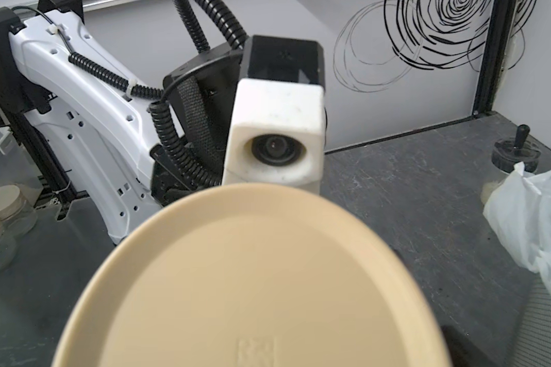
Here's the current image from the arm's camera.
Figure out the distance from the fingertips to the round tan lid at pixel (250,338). The gap from the gripper tips to the round tan lid at pixel (250,338) is around 1.1 inches.
